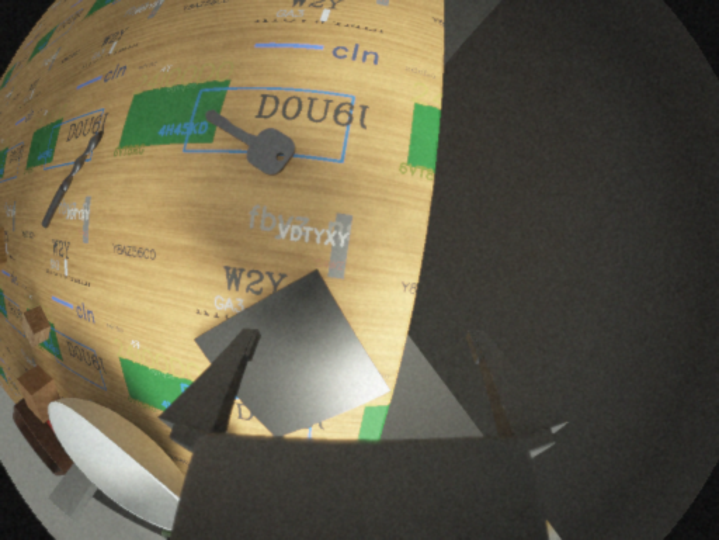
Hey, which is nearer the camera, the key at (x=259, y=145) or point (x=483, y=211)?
It's the key at (x=259, y=145).
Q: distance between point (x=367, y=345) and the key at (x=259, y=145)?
108 millimeters or so.
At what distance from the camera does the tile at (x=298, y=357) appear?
It's roughly 117 millimeters from the lens.
